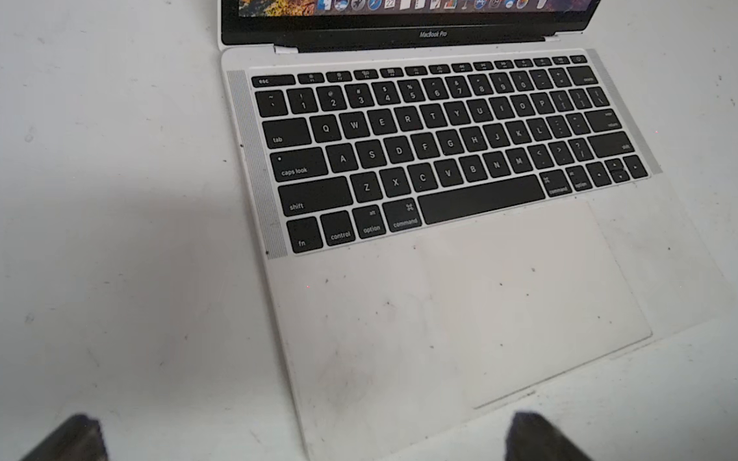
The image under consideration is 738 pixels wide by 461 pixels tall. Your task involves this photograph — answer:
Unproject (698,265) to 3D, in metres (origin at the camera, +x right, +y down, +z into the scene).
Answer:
(0.224, 0.020, 0.343)

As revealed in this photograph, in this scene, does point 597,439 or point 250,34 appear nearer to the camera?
point 250,34

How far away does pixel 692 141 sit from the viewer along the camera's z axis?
392 millimetres

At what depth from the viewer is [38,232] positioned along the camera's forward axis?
18.1 cm

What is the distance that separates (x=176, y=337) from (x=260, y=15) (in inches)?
6.55

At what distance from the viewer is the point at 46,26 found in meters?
0.207

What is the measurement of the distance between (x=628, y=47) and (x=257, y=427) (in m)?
0.413

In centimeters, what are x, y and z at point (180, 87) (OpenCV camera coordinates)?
(-10.6, -7.5, 22.8)

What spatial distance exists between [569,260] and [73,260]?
279 millimetres

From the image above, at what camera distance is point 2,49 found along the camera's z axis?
19.5cm

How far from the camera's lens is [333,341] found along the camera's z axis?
0.720ft

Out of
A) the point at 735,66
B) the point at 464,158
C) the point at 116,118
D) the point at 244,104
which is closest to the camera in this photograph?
the point at 116,118

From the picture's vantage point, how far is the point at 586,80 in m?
0.362

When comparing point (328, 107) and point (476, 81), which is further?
point (476, 81)

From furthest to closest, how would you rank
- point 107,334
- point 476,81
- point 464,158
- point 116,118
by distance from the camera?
point 476,81 → point 464,158 → point 116,118 → point 107,334

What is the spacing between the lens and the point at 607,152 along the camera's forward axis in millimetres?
343

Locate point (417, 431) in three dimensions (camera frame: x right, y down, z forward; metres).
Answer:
(0.021, 0.089, 0.225)

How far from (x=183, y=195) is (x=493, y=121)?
21.0cm

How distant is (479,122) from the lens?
0.304 metres

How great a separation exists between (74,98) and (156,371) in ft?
0.445

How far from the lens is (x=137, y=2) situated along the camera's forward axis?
0.232 meters

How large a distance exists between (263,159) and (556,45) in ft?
0.863
